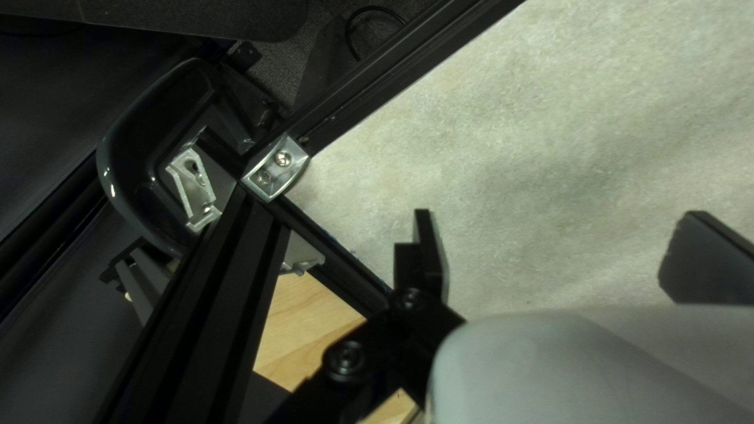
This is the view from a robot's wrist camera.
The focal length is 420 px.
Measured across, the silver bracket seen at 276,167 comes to 2.3 centimetres.
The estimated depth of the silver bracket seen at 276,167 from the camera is 22.6 centimetres.
